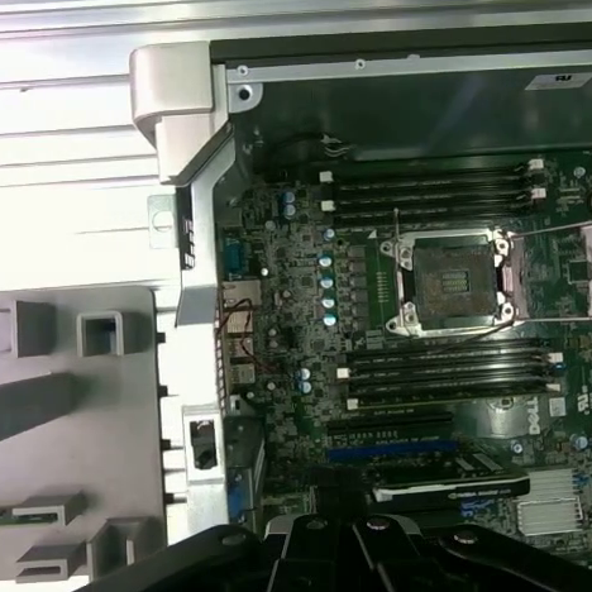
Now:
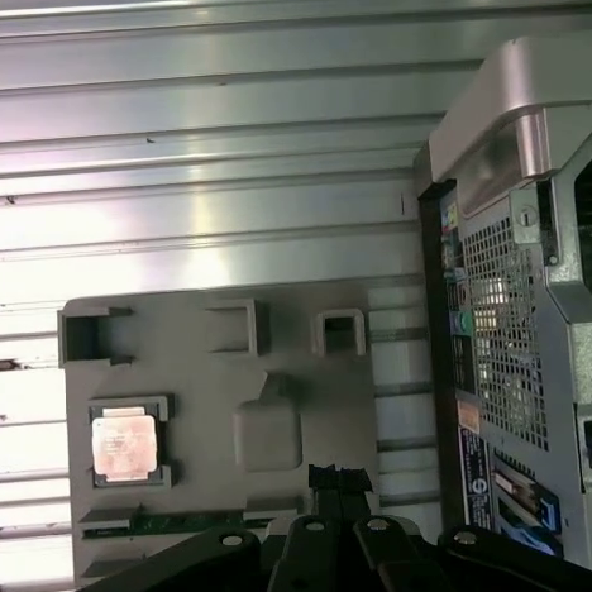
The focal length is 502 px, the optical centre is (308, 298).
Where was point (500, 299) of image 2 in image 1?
hidden
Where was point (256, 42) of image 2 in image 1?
[51, 50]
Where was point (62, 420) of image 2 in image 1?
out of view
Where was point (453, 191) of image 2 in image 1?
hidden
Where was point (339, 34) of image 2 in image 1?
[132, 42]
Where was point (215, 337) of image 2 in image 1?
[2, 337]
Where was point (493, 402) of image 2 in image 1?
hidden
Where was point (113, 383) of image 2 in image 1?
out of view
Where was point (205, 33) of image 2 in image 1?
[1, 41]
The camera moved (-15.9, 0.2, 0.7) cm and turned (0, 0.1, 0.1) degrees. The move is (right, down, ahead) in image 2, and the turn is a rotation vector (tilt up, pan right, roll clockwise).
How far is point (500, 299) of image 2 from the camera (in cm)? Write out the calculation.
In image 1: hidden, so can't triangulate
Depth by eye ≈ 26.3 cm
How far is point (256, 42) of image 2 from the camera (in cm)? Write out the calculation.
In image 1: (51, 50)
Lens distortion: small
With the camera's turn undone = (51, 50) rotated by (0, -0.1, -0.1) degrees = (49, 50)
Parallax in x = 49 - 256 = -207 px
Pixels from centre = 49 - 308 = -259 px
Depth = (focal length × move right - pixels from centre × move ahead) / parallax = (502 × (-15.9) - (-259) × 0.7) / (-207) = (-7981.8 - (-181.3)) / (-207) = -7800.5 / (-207) = 37.7 cm
